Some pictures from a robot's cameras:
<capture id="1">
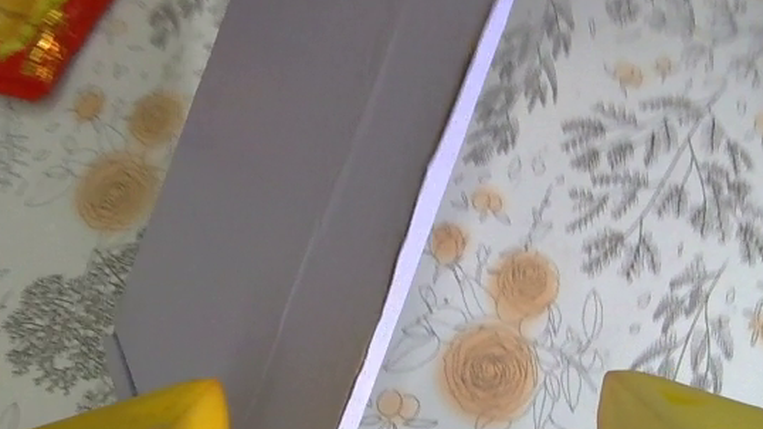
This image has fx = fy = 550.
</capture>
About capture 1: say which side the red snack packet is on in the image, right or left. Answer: Left
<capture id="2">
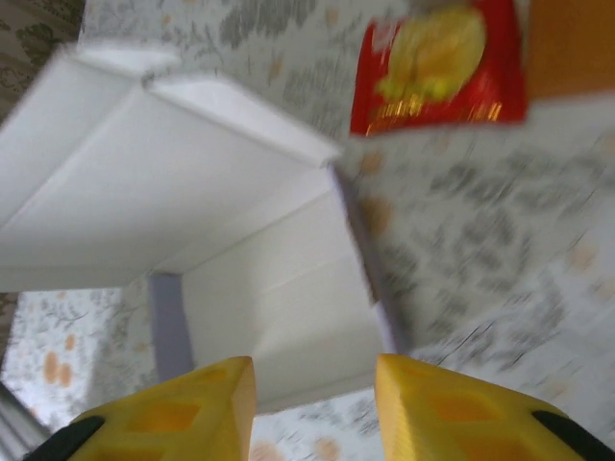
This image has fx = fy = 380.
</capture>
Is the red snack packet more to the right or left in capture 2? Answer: Right
